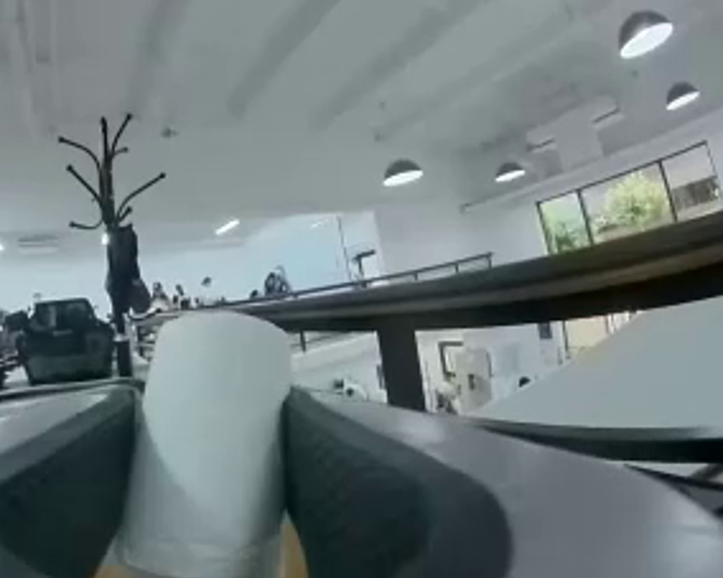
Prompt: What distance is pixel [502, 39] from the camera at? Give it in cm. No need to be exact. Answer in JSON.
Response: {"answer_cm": 543}

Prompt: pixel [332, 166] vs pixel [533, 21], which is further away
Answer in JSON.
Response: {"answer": "pixel [332, 166]"}

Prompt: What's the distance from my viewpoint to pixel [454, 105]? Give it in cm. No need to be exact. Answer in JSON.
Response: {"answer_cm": 684}

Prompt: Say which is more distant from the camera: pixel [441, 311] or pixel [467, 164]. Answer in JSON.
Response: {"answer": "pixel [467, 164]"}

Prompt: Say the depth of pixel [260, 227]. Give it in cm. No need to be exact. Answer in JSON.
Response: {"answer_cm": 652}

